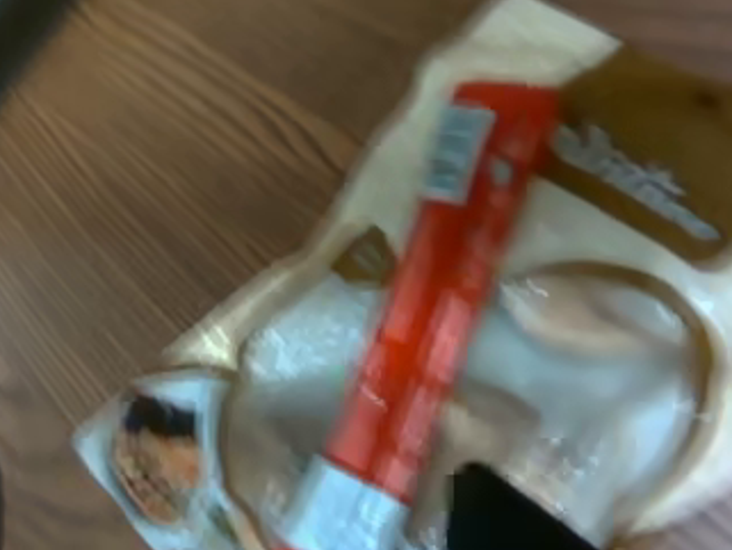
Is the red stick at pixel [420, 311] located more distant from the camera compared to the surface at [566, 62]? True or false?

false

Compute the depth of the surface at [728, 78] in camera coordinates.

24.6 cm

Depth estimate for the surface at [395, 122], please.

27.4 cm

